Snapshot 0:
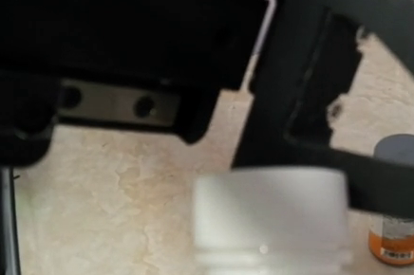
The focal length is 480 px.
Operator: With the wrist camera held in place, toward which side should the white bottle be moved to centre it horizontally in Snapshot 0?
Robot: left
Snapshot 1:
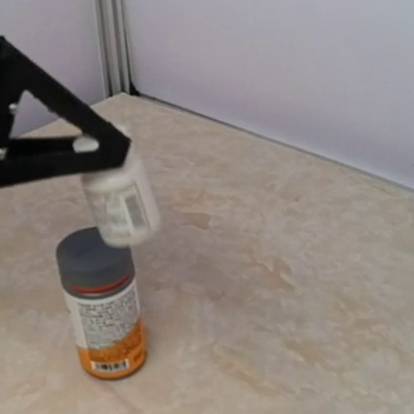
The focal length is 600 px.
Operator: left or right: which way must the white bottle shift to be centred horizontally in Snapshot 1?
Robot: right
